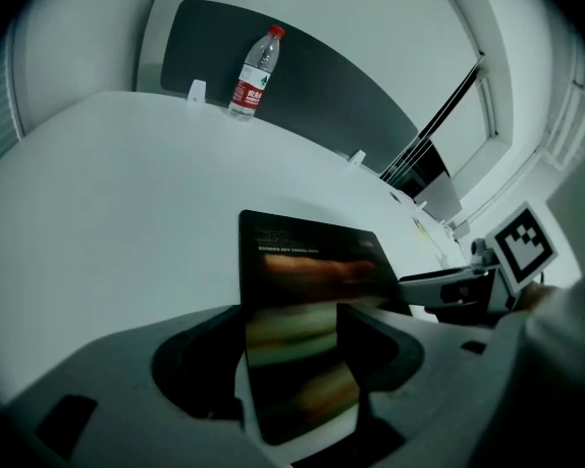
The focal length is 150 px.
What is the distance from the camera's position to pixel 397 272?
9.65 inches

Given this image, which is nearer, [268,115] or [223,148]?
[223,148]

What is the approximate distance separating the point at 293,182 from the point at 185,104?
338mm

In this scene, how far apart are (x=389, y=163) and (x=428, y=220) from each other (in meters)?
0.512

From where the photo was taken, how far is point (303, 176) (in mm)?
272

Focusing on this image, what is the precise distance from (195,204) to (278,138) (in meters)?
0.290

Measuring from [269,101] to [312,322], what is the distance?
0.482 metres

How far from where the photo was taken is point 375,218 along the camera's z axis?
322 millimetres

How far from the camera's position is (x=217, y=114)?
278mm

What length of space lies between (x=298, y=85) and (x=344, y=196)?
0.317 metres

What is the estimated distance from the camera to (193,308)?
0.095m

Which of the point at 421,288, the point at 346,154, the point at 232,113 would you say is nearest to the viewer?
the point at 421,288

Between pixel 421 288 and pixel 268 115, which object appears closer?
pixel 421 288

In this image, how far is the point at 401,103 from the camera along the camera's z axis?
462 mm

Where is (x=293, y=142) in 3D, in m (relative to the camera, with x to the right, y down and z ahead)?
(0.001, -0.239, 0.360)

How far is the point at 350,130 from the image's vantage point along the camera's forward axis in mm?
411

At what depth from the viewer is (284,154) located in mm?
295

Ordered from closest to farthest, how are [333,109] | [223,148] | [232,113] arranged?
1. [223,148]
2. [232,113]
3. [333,109]

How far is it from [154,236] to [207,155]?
0.143m

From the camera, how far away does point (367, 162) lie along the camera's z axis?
1.709ft

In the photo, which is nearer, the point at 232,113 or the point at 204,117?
the point at 204,117

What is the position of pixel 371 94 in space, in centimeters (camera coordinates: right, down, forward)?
(22.8, -39.9, 31.2)

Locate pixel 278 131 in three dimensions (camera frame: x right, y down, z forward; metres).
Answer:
(-0.038, -0.283, 0.369)
